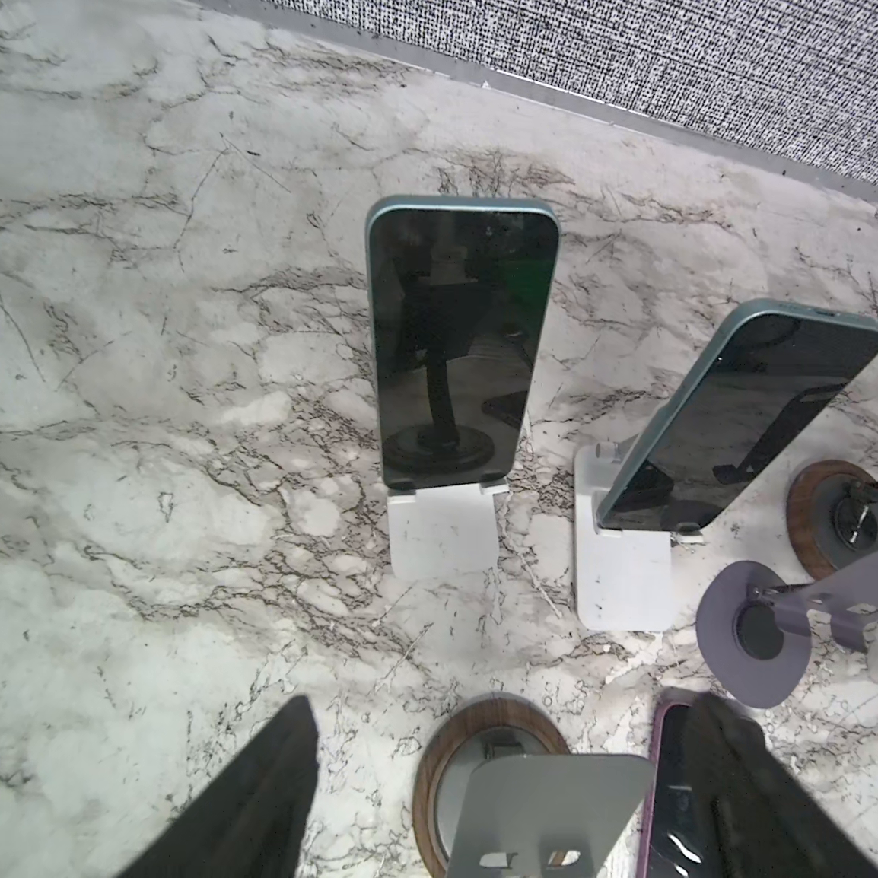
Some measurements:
Q1. Please give the horizontal and the vertical move that line up the jaws with the grey stand @ <547, 812>.
A1. 2.0 centimeters to the right and 11.9 centimeters down

Q2. Left or right of the claw is the white stand @ <440, 521>?
A2. left

Q3. How far across, left or right, is the phone @ <785, 353> from the jaws?
A3. 11.3 centimeters to the right

Q4. Looking at the wrist feed, should the fingers be moved up or down to point at the phone @ <785, 353>?
A4. up

Q5. Looking down the gripper's axis, how far ahead of the tips is the grey stand @ <547, 812>?
A5. approx. 4.8 centimeters

Q6. Along the approach direction, how far is the phone @ <785, 353> past the fingertips?
A6. approx. 12.7 centimeters

